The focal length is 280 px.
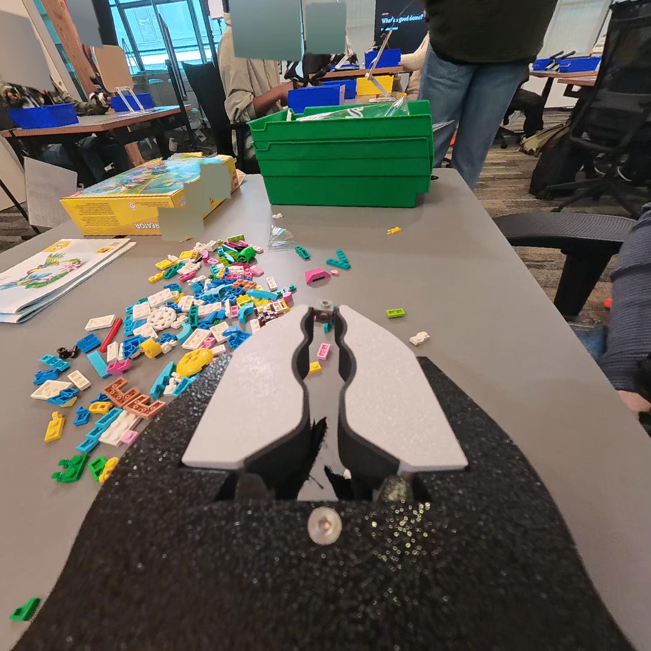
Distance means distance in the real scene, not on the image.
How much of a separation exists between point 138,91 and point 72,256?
230.90 inches

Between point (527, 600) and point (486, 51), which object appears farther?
point (486, 51)

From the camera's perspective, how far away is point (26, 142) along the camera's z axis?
6.402 feet

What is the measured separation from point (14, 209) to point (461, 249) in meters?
4.581

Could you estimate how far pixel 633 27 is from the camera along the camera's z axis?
1.543m

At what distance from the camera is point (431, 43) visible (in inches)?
43.63

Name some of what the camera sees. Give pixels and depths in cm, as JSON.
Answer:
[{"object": "instruction booklet", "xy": [46, 273], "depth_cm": 37.4}, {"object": "yellow lego box", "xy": [144, 196], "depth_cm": 42.6}, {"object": "grey table", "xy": [459, 284], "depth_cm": 31.1}]

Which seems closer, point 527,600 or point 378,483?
point 527,600

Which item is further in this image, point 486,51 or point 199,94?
point 199,94

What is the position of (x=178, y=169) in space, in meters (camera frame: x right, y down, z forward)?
(-0.273, -0.290, 0.530)

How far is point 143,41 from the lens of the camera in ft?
15.499

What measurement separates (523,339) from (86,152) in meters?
2.824

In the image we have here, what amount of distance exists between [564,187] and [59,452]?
2992mm

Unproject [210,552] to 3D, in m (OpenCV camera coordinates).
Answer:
(-0.019, 0.037, 0.045)

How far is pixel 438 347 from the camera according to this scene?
24.2 cm

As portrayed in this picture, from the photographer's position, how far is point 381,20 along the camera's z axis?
167.44 inches

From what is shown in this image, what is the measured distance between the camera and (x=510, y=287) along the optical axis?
30.1 cm

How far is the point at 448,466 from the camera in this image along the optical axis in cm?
6.3
